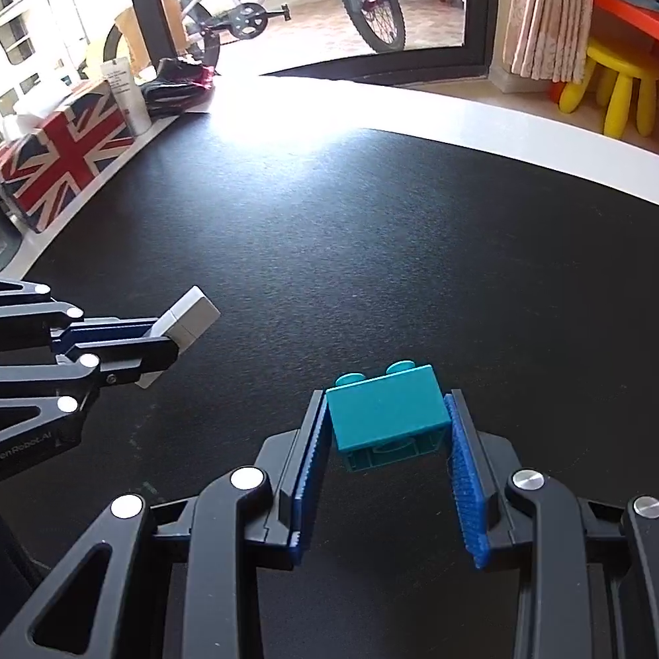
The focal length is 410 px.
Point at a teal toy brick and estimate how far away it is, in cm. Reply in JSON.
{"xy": [388, 414], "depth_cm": 10.7}
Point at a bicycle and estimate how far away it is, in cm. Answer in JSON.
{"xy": [249, 20], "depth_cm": 117.6}
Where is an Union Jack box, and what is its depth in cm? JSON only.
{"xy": [67, 146], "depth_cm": 31.7}
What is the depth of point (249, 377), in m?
0.223
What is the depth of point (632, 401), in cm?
19.8
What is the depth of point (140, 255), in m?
0.286
